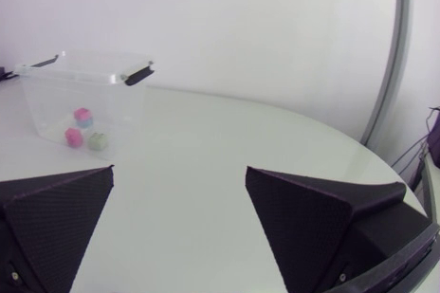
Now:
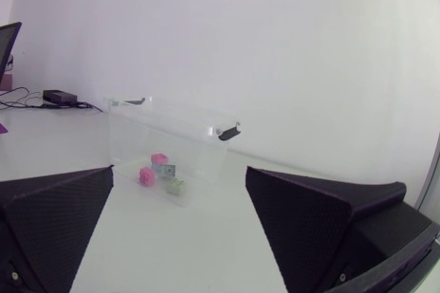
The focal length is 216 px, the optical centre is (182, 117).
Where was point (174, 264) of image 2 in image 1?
[106, 223]
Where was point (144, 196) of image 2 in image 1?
[72, 157]
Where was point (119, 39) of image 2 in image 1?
out of view
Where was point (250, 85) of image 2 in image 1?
[170, 19]
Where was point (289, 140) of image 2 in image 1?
[218, 70]
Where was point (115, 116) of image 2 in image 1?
[28, 83]
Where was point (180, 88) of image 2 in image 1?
[99, 34]
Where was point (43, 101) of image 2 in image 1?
out of view
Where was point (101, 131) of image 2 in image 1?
[29, 97]
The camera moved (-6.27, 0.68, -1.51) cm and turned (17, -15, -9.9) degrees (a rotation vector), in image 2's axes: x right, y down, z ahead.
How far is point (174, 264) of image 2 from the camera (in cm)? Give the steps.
Match in image 1: (106, 223)
Lens distortion: too large to triangulate
Depth ≈ 25.6 cm
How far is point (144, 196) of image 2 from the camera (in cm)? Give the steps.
Match in image 1: (72, 157)
Lens distortion: too large to triangulate
Depth ≈ 42.4 cm
